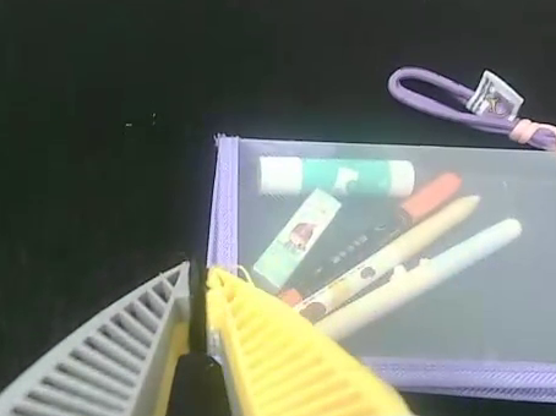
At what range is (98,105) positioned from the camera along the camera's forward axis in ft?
1.05

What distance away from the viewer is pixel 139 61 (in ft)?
1.12

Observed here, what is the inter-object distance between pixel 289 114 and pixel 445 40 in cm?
13.5

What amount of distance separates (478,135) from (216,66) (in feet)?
0.55

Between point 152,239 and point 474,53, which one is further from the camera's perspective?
point 474,53

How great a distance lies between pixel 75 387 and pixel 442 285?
0.22m

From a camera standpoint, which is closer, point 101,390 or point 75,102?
point 101,390

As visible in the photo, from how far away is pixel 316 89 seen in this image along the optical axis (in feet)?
1.14

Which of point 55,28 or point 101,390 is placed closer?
point 101,390

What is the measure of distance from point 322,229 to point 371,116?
94mm

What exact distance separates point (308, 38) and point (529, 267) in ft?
0.65

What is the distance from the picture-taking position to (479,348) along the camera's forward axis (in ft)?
0.87

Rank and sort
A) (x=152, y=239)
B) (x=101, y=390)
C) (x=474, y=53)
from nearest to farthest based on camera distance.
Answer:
(x=101, y=390) < (x=152, y=239) < (x=474, y=53)

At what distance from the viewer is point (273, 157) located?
301mm

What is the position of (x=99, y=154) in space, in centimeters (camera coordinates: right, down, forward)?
(-9.8, -2.9, 30.2)

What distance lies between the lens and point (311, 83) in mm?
350

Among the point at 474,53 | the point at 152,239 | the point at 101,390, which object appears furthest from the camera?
the point at 474,53

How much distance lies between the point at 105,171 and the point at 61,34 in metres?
0.11

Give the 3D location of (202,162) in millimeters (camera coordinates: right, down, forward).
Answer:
(-42, -26, 308)

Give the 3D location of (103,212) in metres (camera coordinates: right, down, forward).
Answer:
(-0.090, 0.002, 0.284)

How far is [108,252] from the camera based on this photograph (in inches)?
10.75

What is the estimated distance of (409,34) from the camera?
0.39 m

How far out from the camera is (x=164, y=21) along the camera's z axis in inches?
14.34
